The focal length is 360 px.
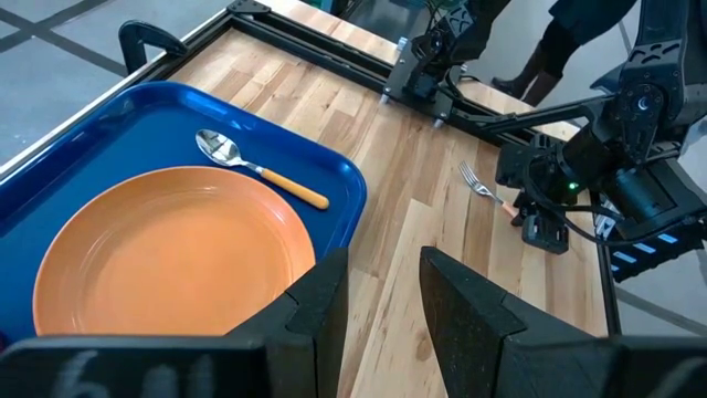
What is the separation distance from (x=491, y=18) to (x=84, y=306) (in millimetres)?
605

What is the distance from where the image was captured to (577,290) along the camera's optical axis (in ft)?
1.706

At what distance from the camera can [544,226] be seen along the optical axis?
455 mm

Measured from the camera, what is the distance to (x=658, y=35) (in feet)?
1.083

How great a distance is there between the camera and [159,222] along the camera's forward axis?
399 millimetres

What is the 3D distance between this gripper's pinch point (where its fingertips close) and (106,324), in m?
0.342

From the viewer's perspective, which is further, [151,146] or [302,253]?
[151,146]

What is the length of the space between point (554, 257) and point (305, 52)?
0.545 metres

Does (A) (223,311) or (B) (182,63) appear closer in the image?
(A) (223,311)

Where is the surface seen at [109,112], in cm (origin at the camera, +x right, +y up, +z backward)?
(-31.4, 11.4, -45.1)

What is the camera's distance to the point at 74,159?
0.417m

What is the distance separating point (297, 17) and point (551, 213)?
1.945 feet

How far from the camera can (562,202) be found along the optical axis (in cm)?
46.6

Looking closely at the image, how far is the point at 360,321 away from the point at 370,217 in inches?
5.74

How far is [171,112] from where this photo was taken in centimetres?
50.6

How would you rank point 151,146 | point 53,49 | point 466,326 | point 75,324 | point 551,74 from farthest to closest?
point 551,74 → point 53,49 → point 151,146 → point 75,324 → point 466,326

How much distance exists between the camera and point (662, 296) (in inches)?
71.89

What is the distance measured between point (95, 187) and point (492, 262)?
20.28 inches

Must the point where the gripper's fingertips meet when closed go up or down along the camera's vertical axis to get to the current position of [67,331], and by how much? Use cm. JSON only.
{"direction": "down", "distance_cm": 9.3}

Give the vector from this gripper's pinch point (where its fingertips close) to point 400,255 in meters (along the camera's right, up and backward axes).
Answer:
(0.048, -0.052, -0.365)

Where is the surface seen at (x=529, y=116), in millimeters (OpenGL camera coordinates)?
(296, 146, -608)

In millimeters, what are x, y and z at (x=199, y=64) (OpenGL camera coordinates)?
(-254, 223, -576)

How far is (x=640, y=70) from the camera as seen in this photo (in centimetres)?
33.9

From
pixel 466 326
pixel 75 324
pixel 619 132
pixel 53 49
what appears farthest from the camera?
pixel 53 49

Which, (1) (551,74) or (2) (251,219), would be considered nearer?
(2) (251,219)

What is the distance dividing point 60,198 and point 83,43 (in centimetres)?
180.6

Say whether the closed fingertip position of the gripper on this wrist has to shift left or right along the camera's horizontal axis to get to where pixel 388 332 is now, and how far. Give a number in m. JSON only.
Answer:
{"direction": "right", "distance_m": 0.027}
